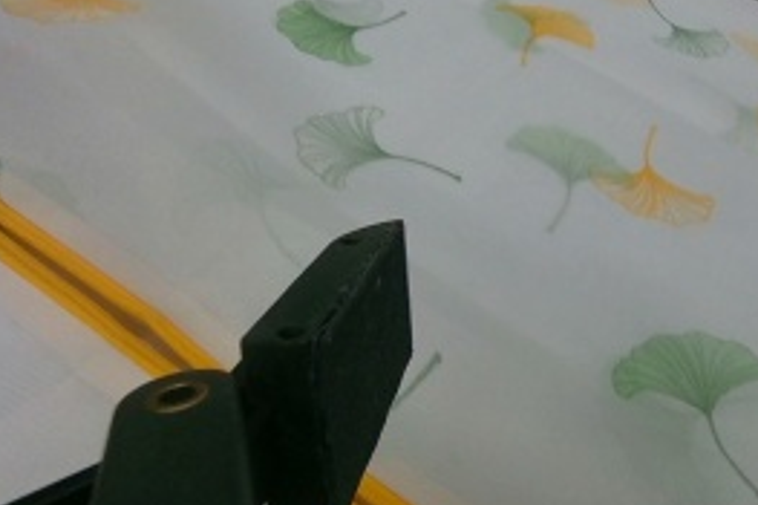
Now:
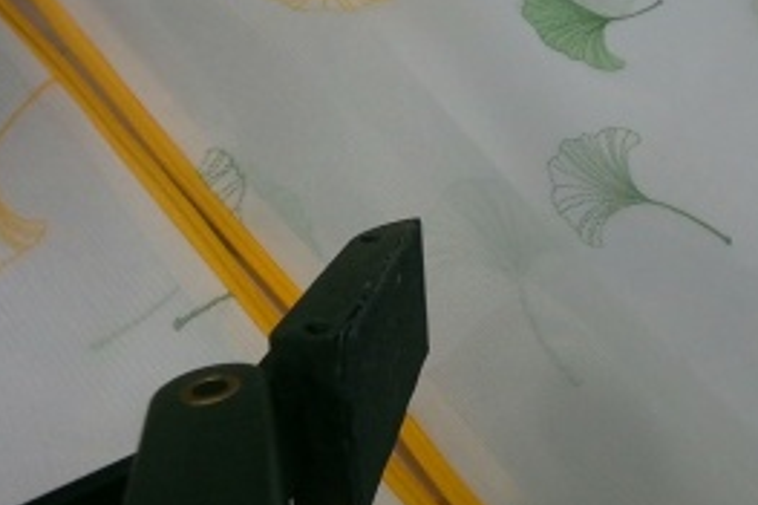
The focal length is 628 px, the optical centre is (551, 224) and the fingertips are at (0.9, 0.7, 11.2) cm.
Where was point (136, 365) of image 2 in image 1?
out of view
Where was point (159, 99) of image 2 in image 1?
out of view
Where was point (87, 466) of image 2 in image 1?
out of view
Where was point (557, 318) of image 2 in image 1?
[297, 231]
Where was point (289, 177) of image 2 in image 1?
[48, 160]
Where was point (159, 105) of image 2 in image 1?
out of view
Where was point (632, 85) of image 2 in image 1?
[377, 74]
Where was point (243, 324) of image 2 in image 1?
[6, 276]
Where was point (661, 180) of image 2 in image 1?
[401, 140]
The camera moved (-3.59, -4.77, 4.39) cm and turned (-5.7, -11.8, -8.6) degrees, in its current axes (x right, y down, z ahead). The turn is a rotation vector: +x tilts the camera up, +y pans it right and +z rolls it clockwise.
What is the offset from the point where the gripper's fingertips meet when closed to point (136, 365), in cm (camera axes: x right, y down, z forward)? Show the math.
Same point in image 1: out of view, so can't triangulate
Depth by eye ~ 14.1 cm
Right of the camera = (x - centre x) * depth / focal length = (136 - 551) * 14.1 / 628 = -9.3 cm
Down from the camera = (y - centre y) * depth / focal length = (365 - 224) * 14.1 / 628 = 3.2 cm
From the fingertips = (right, down, depth) - fingertips = (-9.3, 3.2, 14.1) - (0.9, 0.7, 11.2) = (-10.2, 2.5, 2.9) cm
Would closing now pinch that exact spot? no
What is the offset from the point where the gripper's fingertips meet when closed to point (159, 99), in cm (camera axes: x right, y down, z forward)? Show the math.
Same point in image 1: out of view, so can't triangulate
Depth by eye ~ 18.2 cm
Right of the camera = (x - centre x) * depth / focal length = (159 - 551) * 18.2 / 628 = -11.4 cm
Down from the camera = (y - centre y) * depth / focal length = (99 - 224) * 18.2 / 628 = -3.6 cm
From the fingertips = (right, down, depth) - fingertips = (-11.4, -3.6, 18.2) - (0.9, 0.7, 11.2) = (-12.3, -4.3, 7.0) cm
Would closing now pinch that exact spot? no
